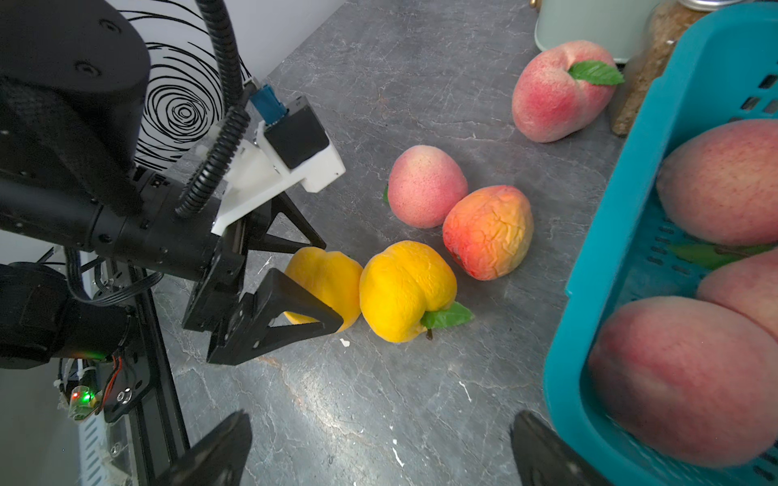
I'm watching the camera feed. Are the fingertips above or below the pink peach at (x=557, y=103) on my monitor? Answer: below
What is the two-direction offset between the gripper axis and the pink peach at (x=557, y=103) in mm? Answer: right by 147mm and up by 83mm
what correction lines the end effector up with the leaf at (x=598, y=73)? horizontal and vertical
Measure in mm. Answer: right by 173mm and up by 104mm
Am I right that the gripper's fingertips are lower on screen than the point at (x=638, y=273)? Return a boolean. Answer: true
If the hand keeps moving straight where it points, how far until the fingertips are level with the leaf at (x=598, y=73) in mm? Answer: approx. 191mm
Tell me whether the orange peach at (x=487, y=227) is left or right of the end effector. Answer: right
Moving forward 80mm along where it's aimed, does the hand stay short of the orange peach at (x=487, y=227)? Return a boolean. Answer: true
